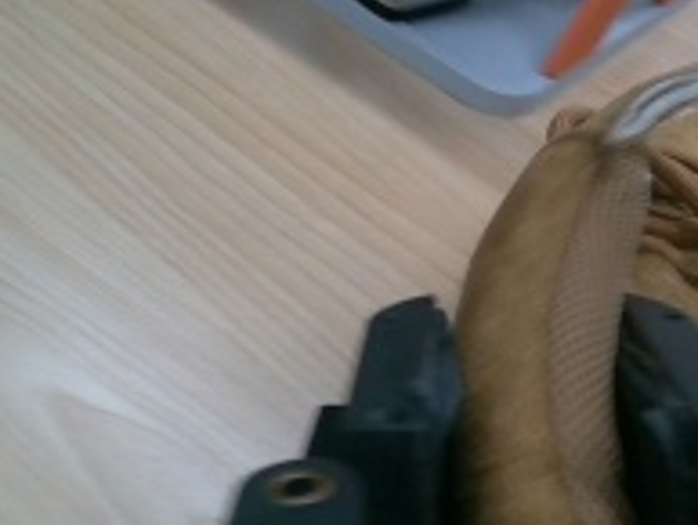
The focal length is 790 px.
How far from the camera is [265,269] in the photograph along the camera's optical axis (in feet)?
0.90

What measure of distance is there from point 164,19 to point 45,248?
0.446 ft

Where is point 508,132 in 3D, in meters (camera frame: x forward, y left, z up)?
(0.336, -0.069, 0.056)

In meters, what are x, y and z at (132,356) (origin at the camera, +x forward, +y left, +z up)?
(0.247, 0.064, -0.029)

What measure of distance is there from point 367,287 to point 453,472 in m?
0.19

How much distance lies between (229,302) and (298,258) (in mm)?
30

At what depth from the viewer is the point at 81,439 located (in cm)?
22.7

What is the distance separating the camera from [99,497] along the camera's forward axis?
217 millimetres

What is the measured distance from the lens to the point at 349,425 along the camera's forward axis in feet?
0.26

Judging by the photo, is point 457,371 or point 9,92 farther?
point 9,92

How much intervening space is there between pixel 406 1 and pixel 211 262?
0.521 feet

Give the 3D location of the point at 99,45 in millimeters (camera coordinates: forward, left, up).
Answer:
(345, 100, 88)

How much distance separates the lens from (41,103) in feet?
1.04

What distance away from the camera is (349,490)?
0.07 metres

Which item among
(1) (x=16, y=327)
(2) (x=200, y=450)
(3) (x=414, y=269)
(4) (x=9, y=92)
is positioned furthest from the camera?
(4) (x=9, y=92)

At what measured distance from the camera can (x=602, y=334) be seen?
0.10 metres

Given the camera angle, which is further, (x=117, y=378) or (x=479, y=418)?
(x=117, y=378)

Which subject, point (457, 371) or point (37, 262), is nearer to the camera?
point (457, 371)

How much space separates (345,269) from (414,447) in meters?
0.20

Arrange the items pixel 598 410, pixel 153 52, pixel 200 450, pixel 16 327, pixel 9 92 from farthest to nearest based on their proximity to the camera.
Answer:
pixel 153 52
pixel 9 92
pixel 16 327
pixel 200 450
pixel 598 410

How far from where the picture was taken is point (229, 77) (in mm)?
340

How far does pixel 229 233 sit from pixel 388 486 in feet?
0.70

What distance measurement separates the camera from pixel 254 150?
0.31 m
